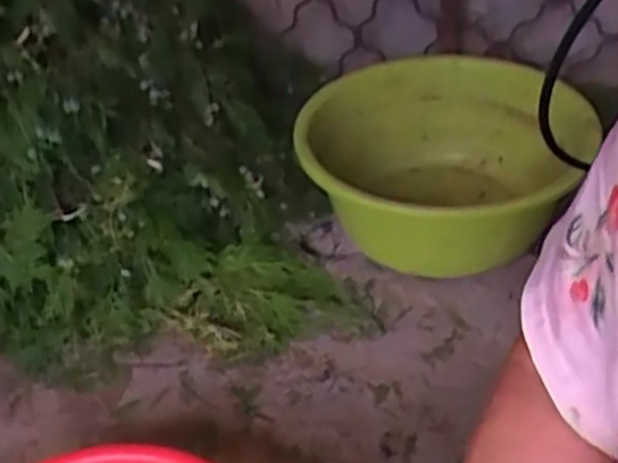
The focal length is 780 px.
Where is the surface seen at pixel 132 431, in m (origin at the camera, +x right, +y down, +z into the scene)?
(-0.234, 0.266, 1.027)

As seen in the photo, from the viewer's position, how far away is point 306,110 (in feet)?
4.09

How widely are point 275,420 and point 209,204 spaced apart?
39.9cm

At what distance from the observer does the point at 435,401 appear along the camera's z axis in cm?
101.6

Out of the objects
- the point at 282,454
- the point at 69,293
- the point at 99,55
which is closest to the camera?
the point at 282,454

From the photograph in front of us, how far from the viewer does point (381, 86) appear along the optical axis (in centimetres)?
136.3

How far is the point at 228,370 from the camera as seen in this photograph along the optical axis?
107.9 centimetres

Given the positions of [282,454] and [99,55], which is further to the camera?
[99,55]

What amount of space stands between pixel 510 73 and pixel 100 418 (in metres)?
0.91

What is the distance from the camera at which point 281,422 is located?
1.00 metres

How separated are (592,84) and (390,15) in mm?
411

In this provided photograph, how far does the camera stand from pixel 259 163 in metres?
1.39

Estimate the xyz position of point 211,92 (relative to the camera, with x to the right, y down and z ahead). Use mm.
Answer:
(-165, -237, 1319)

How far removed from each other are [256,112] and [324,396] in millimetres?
578

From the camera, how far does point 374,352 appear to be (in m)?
1.09

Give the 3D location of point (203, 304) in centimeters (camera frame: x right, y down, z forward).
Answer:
(-15.8, 11.0, 116.3)

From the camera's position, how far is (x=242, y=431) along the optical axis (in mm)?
998

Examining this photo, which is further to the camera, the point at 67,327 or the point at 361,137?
the point at 361,137

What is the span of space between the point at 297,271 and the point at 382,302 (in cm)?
14.9

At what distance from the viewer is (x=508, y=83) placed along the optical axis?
4.602 feet

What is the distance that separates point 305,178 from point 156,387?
0.51 m

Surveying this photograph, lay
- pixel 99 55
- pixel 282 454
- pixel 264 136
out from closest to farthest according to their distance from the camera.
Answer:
1. pixel 282 454
2. pixel 99 55
3. pixel 264 136

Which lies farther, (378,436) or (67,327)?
(67,327)
